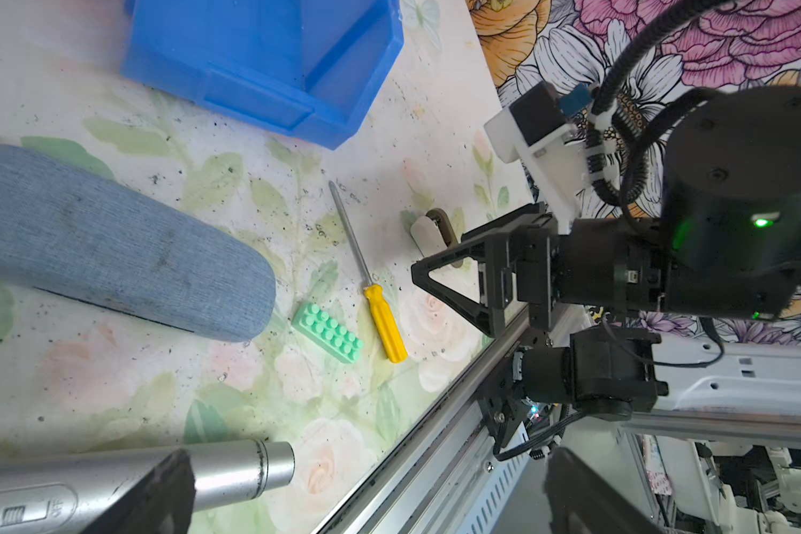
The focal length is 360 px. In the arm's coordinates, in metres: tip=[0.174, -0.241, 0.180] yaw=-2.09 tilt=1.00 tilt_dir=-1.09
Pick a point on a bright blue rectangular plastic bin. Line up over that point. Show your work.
Bright blue rectangular plastic bin: pixel (273, 39)
Where the gripper would land: (192, 436)
Gap right in the picture ≈ 0.021 m
Gap up in the picture ≈ 0.302 m
Picture right, in the arm's axes = (cos(yaw), sin(yaw)) = (cos(-2.09), sin(-2.09)) = (-0.496, -0.868)
Picture up, in the arm's axes = (-sin(yaw), cos(yaw)) = (0.868, -0.496)
Move = gap right × picture right + gap up × picture up = 0.021 × (-0.496, -0.868) + 0.302 × (0.868, -0.496) = (0.252, -0.168) m
Goal = tip + move = (0.174, -0.241) + (0.252, -0.168) = (0.426, -0.409) m
Length of the move = √(0.252² + (-0.168)²) = 0.303 m
Lined up before the move (within 0.02 m)? 0.303 ≥ 0.02, so no
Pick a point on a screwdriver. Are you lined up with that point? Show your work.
Screwdriver: pixel (394, 346)
Where the gripper would land: (192, 436)
Gap right in the picture ≈ 0.155 m
Gap up in the picture ≈ 0.060 m
Picture right, in the arm's axes = (cos(yaw), sin(yaw)) = (cos(-2.09), sin(-2.09)) = (-0.496, -0.868)
Picture up, in the arm's axes = (-sin(yaw), cos(yaw)) = (0.868, -0.496)
Move = gap right × picture right + gap up × picture up = 0.155 × (-0.496, -0.868) + 0.060 × (0.868, -0.496) = (-0.025, -0.164) m
Goal = tip + move = (0.174, -0.241) + (-0.025, -0.164) = (0.149, -0.405) m
Length of the move = √((-0.025)² + (-0.164)²) = 0.166 m
Lined up (within 0.02 m)? 0.166 ≥ 0.02, so no
